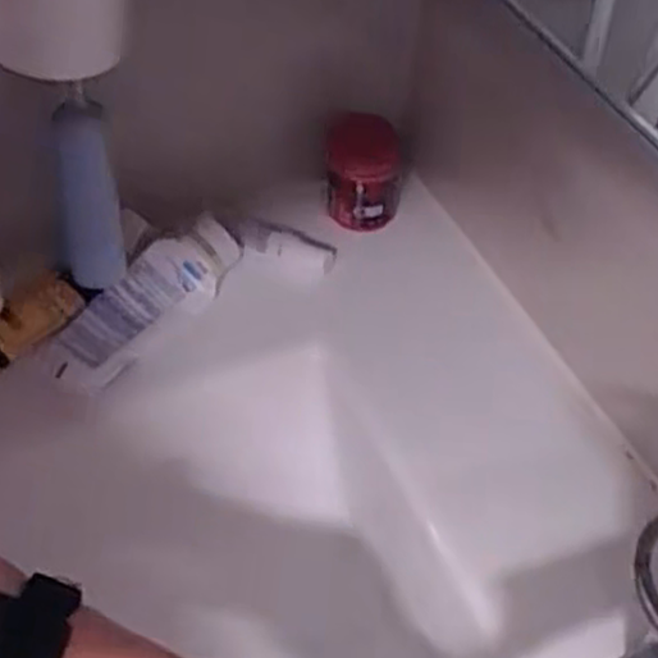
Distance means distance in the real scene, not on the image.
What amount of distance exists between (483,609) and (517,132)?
1.064ft

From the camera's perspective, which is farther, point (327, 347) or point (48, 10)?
point (327, 347)

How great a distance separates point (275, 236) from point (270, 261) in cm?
1.9

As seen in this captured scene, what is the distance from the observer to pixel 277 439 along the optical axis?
1.883 ft

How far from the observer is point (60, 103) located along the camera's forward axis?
486 mm

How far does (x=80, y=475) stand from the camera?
0.569 metres

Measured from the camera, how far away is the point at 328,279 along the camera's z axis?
2.067ft

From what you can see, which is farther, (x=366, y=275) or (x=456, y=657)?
(x=366, y=275)

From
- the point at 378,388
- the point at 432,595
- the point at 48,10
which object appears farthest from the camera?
the point at 378,388

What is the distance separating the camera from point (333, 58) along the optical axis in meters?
0.622

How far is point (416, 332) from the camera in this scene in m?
0.607

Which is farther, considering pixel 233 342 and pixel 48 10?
pixel 233 342

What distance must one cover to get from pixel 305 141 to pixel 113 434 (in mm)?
238

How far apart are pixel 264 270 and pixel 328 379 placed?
91 millimetres

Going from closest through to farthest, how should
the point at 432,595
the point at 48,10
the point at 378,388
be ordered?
the point at 48,10
the point at 432,595
the point at 378,388

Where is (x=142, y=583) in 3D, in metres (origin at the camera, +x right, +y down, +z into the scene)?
(-0.113, 0.154, 0.585)

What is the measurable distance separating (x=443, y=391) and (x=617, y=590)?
0.155 metres

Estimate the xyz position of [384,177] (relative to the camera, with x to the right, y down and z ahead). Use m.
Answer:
(0.038, -0.104, 0.647)

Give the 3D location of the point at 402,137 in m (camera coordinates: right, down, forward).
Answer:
(0.053, -0.137, 0.676)

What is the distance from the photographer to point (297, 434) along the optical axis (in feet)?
1.880

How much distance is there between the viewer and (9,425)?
563mm

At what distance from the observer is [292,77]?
64.2cm

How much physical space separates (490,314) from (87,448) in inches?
10.38
